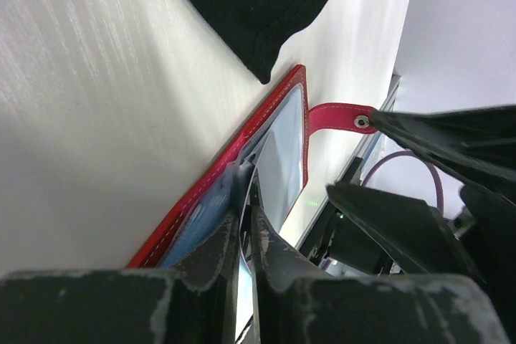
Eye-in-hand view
How far away along the pointing direction is the red card holder @ (337, 116) from the gripper fingertips? (in centimetres) Digits only.
Answer:
7.5
How far away along the pointing direction is the black cloth @ (254, 24) from the gripper fingertips? (in centimetres) Digits only.
Answer:
3.0
How far apart sideways are the gripper tips and the red card holder @ (337, 116), and in what direction? (in centimetres) Digits only. Count right as positive.
Answer:
6.0
